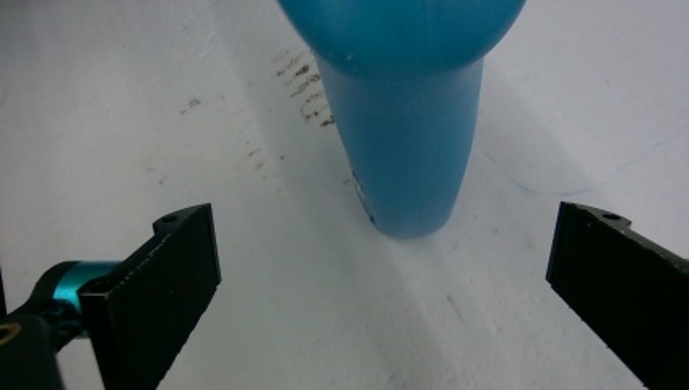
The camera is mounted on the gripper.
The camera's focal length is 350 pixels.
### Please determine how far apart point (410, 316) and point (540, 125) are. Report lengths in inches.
5.1 inches.

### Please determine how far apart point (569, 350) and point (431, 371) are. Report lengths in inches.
2.5 inches.

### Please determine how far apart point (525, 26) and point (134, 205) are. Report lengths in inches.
10.9 inches.

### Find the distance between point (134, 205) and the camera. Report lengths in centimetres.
23.0 centimetres.

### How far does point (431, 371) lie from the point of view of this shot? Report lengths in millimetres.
170 millimetres.

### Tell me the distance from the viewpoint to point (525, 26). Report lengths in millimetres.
223 millimetres.

